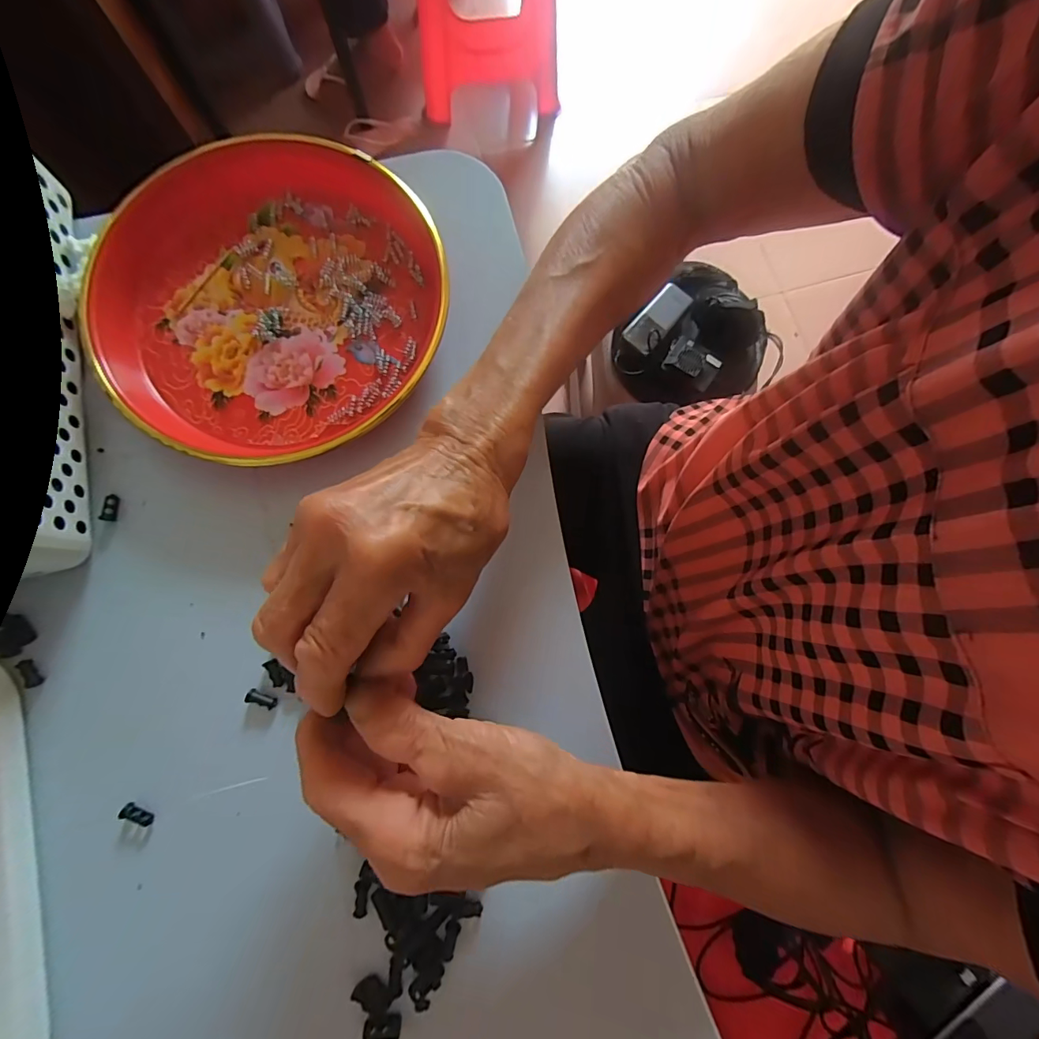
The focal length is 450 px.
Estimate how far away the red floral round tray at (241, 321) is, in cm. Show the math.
Endpoints: (79, 303), (449, 303)
Real size ≈ 24.0 cm
Size in pixels = 449 - 79 = 370 px
Depth = focal length × real size / size in pixels = 450 × 24.0 / 370 = 29.2 cm
